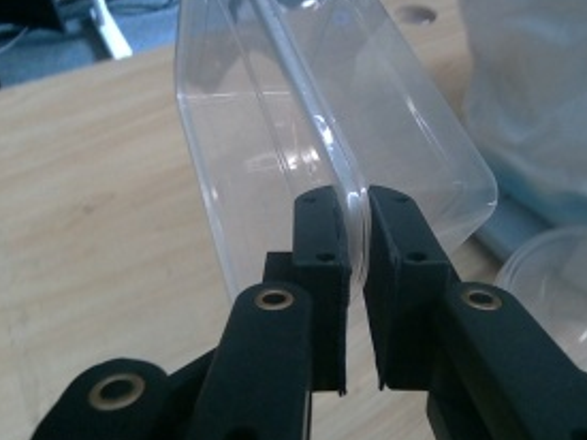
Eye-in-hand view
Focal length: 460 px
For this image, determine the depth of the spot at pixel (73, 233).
Estimated at 13.1 inches.

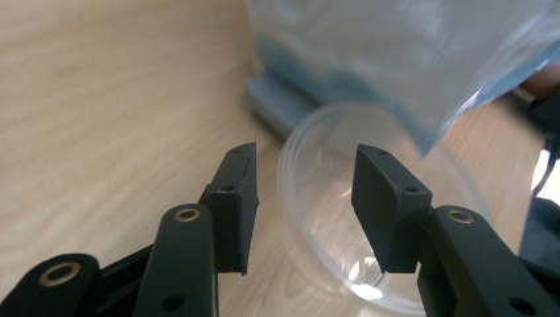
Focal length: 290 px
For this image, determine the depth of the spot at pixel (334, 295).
Estimated at 7.0 inches.

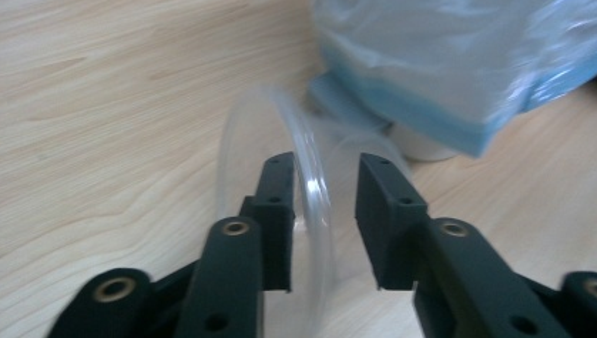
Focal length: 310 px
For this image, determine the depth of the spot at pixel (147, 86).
Estimated at 10.4 inches.

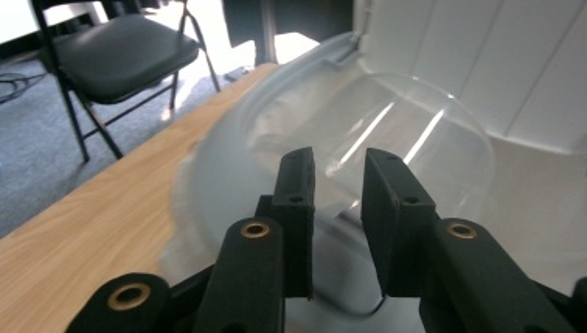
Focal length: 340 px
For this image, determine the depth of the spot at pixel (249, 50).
Estimated at 69.2 inches.

